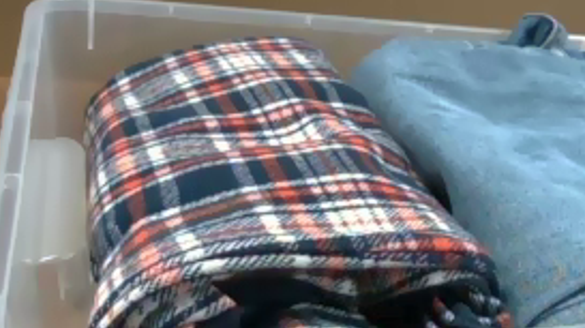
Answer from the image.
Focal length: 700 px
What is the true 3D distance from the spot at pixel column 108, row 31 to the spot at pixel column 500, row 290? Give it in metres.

0.245 metres.

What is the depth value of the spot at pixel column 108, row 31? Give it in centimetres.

37.6 centimetres.

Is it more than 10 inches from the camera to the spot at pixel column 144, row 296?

No.

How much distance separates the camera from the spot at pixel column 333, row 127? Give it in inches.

11.8 inches.

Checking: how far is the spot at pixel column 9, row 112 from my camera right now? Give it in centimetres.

25.0 centimetres.

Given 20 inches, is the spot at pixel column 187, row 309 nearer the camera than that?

Yes.

